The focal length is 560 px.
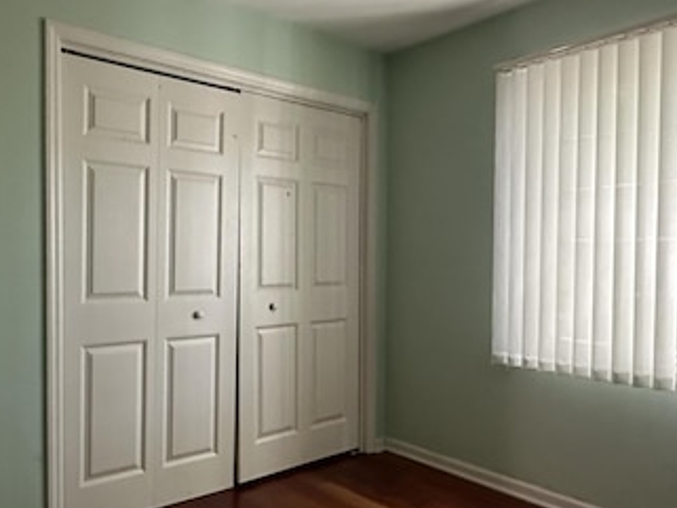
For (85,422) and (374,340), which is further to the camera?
(374,340)

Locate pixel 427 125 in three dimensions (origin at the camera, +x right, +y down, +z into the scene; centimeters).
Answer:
(47, -73, 335)

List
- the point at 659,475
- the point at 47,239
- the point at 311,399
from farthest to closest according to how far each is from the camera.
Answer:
1. the point at 311,399
2. the point at 659,475
3. the point at 47,239

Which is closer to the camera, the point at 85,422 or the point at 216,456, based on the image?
the point at 85,422

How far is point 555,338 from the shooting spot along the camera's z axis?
2.79 metres

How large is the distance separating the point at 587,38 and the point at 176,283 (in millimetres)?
2133

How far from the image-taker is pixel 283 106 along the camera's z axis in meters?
2.99

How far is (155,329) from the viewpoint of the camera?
2.42 m

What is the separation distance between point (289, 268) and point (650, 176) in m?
1.64

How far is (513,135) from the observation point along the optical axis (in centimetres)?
296

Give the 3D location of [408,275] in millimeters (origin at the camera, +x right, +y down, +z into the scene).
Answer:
(378, 129, 3431)

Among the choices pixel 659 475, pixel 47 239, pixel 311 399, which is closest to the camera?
pixel 47 239

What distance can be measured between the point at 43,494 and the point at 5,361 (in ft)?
1.83

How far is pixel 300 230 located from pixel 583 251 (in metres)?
1.35

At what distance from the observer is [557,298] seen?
279 centimetres

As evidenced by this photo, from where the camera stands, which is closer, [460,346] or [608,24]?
[608,24]

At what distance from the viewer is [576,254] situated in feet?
8.95

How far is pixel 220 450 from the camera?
270 cm

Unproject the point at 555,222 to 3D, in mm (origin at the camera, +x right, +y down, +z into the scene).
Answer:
(968, -142, 2800)

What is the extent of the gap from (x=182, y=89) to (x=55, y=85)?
2.04 ft

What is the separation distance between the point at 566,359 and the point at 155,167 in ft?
6.81

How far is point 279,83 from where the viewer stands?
2.91m

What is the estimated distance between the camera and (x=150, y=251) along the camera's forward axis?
94.8 inches
